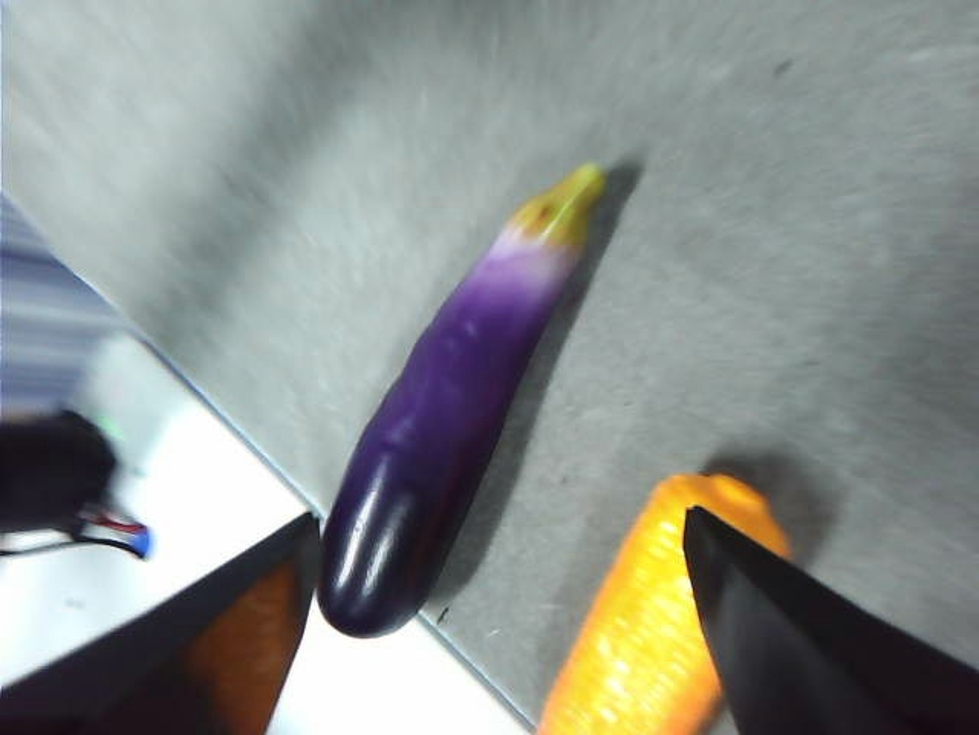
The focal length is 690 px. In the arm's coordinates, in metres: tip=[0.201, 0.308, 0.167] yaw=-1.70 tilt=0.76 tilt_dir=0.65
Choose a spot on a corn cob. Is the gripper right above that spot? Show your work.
Corn cob: pixel (643, 628)
Going straight down, the gripper lands at: (723, 502)
Offset right in the image ≈ -0.009 m
Offset up in the image ≈ -0.033 m
Image right, in the arm's axes = (cos(yaw), sin(yaw)) = (cos(-1.70), sin(-1.70)) = (-0.129, -0.992)
Image up, in the arm's axes = (-sin(yaw), cos(yaw)) = (0.992, -0.129)
Move = offset right × image right + offset up × image up = -0.009 × (-0.129, -0.992) + (-0.033) × (0.992, -0.129) = (-0.032, 0.013) m
New position = tip + move = (0.201, 0.308) + (-0.032, 0.013) = (0.169, 0.321) m
Distance to move = √((-0.032)² + 0.013²) = 0.035 m
Lined up (within 0.02 m)? 0.035 ≥ 0.02, so no
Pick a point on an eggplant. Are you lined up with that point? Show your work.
Eggplant: pixel (445, 415)
Going straight down, the gripper lands at: (723, 502)
Offset right in the image ≈ -0.085 m
Offset up in the image ≈ 0.029 m
Image right, in the arm's axes = (cos(yaw), sin(yaw)) = (cos(-1.70), sin(-1.70)) = (-0.129, -0.992)
Image up, in the arm's axes = (-sin(yaw), cos(yaw)) = (0.992, -0.129)
Move = offset right × image right + offset up × image up = -0.085 × (-0.129, -0.992) + 0.029 × (0.992, -0.129) = (0.040, 0.081) m
New position = tip + move = (0.201, 0.308) + (0.040, 0.081) = (0.241, 0.389) m
Distance to move = √(0.040² + 0.081²) = 0.090 m
Lined up (within 0.02 m)? 0.090 ≥ 0.02, so no
